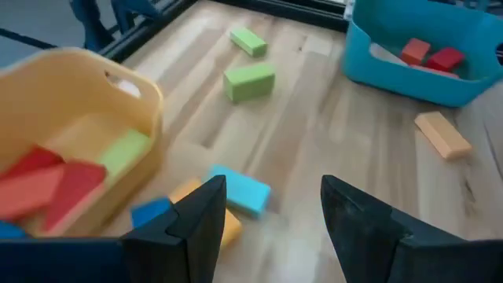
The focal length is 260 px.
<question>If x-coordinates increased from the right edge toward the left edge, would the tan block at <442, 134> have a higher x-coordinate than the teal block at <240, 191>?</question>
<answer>no</answer>
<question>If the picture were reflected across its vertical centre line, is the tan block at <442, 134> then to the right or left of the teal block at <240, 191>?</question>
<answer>left</answer>
